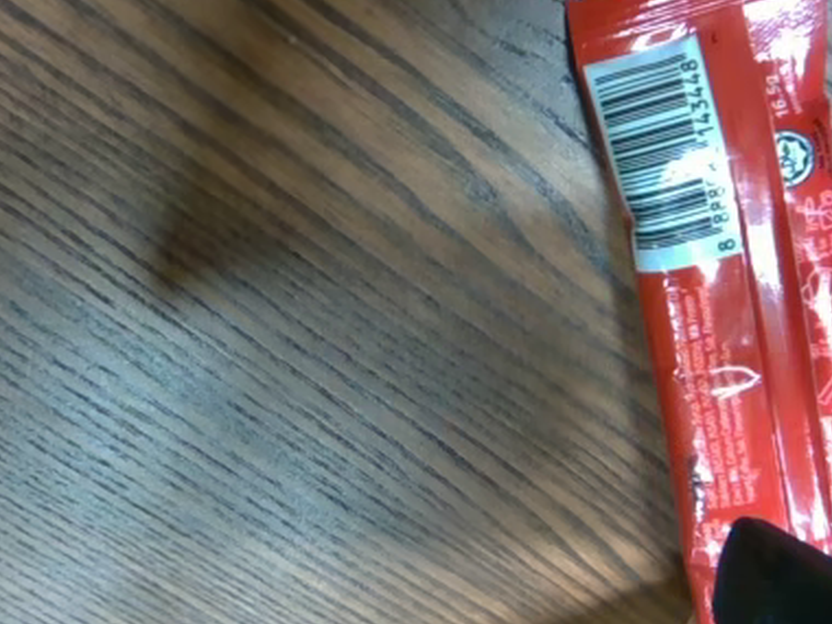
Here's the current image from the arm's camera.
**Question:** How far in front of the end effector tip, along its axis, is the red stick packet (centimeters)?
**Answer:** Approximately 3.8 cm.

**Question:** In which lateral direction, left or right, does the red stick packet sit relative to the gripper?
**Answer:** Right.

**Question:** In the hand cam, gripper up or down to aim squarely at the red stick packet?
**Answer:** Up.

